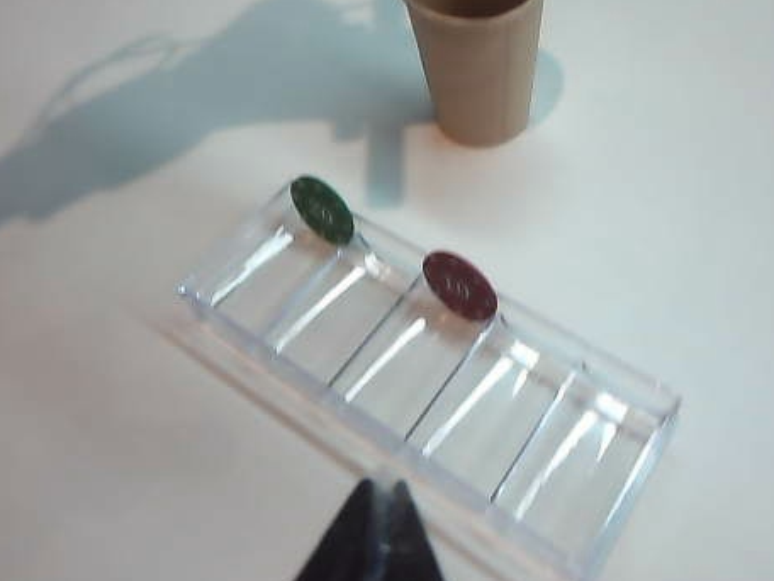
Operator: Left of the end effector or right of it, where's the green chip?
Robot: Left, no doubt.
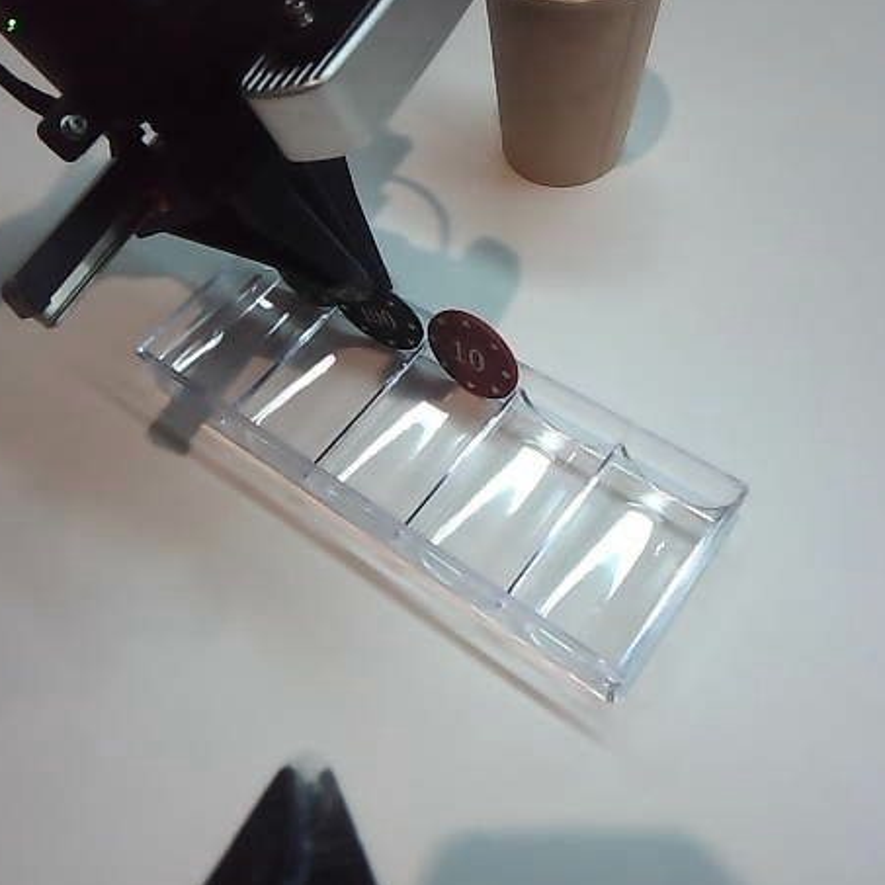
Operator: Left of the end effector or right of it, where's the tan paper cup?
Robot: Right, no doubt.
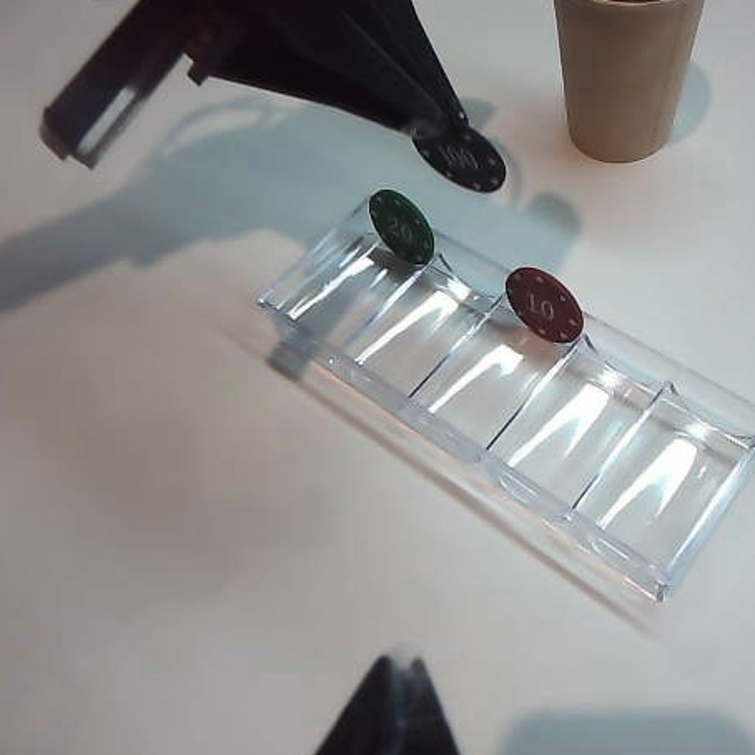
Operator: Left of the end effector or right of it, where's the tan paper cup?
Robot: Right, no doubt.
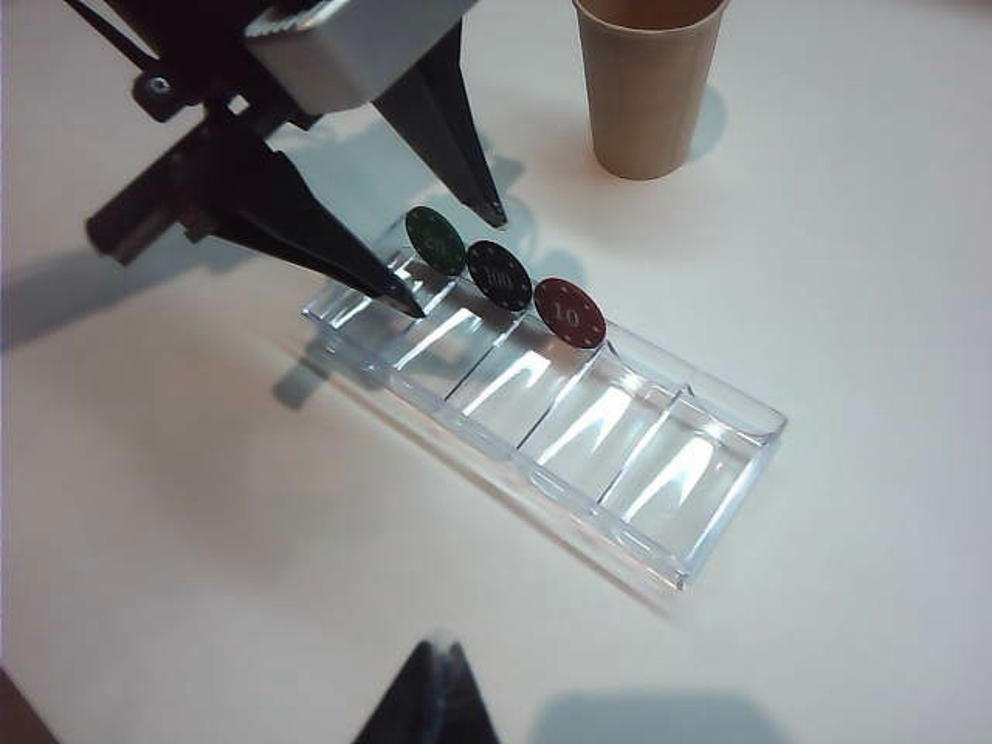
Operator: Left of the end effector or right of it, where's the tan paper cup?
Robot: Right, no doubt.
